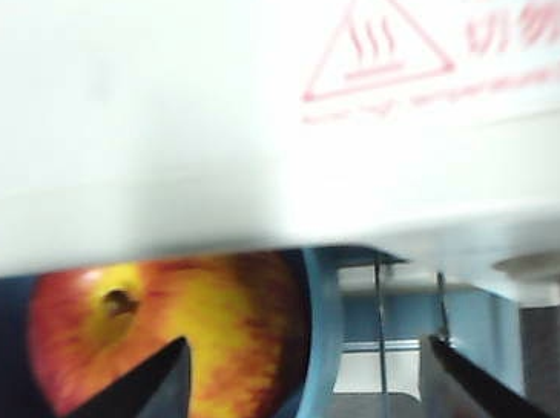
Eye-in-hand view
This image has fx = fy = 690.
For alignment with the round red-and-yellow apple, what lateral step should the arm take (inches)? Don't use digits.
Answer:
Two inches to the left
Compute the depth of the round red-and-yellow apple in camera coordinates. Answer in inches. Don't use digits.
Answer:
Seven inches
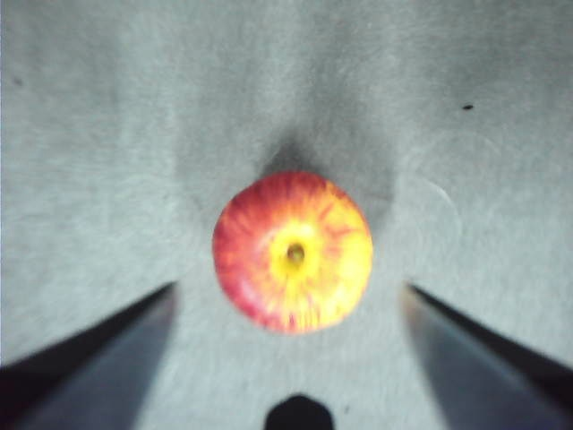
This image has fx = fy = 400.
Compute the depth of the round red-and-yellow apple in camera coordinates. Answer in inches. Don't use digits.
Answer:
Seven inches
